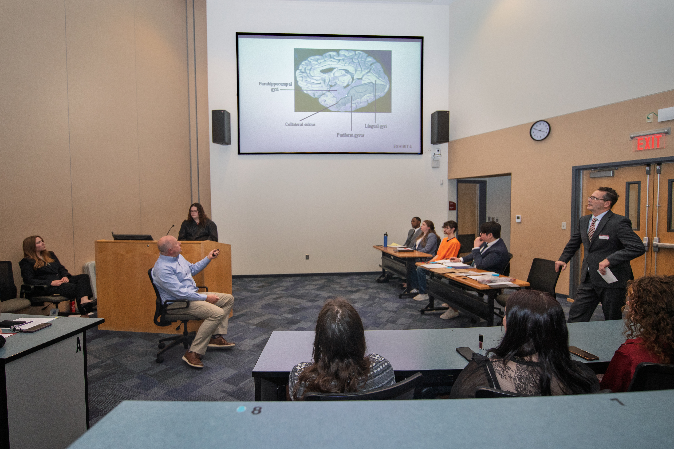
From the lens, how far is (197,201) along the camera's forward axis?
6.63 meters

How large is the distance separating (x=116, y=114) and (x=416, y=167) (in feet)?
17.4

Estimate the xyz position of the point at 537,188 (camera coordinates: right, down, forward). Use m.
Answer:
(3.16, -0.57, 5.11)

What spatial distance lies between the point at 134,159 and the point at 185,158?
128 centimetres

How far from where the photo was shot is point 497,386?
3.75 feet

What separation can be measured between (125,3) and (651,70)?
23.6ft

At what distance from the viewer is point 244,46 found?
6.16m

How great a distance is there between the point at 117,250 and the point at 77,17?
315 cm

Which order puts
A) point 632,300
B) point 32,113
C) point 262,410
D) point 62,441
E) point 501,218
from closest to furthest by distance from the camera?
point 262,410 → point 632,300 → point 62,441 → point 32,113 → point 501,218

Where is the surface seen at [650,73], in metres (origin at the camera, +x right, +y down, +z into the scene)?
(3.69, -1.78, 3.82)

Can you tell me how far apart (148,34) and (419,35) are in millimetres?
4944

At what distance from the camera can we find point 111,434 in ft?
1.90

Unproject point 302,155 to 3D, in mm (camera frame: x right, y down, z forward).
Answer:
(-698, -1381, 6473)

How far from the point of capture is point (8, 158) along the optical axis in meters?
3.47

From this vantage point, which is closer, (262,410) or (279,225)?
(262,410)

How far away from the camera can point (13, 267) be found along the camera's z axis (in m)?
3.57

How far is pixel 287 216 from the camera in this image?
6.57 m

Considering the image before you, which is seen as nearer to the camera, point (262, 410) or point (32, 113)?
point (262, 410)

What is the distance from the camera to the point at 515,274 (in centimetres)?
562

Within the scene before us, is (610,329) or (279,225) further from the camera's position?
(279,225)

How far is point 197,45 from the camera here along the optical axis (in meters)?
6.37

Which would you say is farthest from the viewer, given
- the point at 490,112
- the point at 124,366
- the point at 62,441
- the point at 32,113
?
the point at 490,112

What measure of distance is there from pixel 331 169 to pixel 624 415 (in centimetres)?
616
